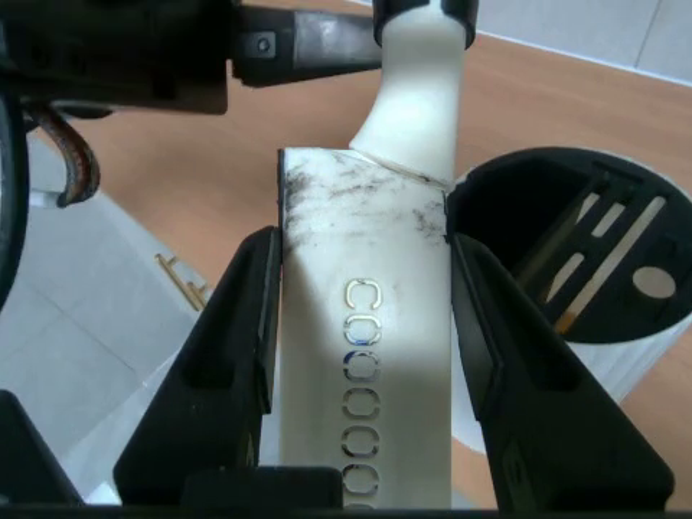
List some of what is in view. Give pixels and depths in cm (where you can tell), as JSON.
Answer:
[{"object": "holder", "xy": [591, 253], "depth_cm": 26.4}, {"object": "blade", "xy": [361, 289]}]

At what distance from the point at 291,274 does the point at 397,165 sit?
0.043 meters

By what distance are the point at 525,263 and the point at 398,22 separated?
164 millimetres

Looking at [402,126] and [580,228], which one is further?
[580,228]

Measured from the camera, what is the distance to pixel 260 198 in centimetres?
63.8

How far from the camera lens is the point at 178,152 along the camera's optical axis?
748mm

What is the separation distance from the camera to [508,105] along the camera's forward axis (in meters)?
0.682

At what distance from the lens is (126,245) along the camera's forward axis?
1040 millimetres

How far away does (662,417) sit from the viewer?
0.384m

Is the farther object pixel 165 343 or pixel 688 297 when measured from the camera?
pixel 165 343

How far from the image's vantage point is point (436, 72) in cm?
13.9

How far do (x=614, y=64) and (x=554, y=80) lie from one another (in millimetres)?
81

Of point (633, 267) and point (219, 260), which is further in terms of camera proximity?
point (219, 260)

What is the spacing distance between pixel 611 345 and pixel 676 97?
1.836 feet

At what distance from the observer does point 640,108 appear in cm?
63.6

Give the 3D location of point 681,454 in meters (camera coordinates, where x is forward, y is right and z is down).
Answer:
(0.367, 0.257, 0.150)

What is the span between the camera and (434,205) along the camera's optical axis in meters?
0.132

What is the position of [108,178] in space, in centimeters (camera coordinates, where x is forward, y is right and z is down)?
(71.7, -37.0, -12.7)
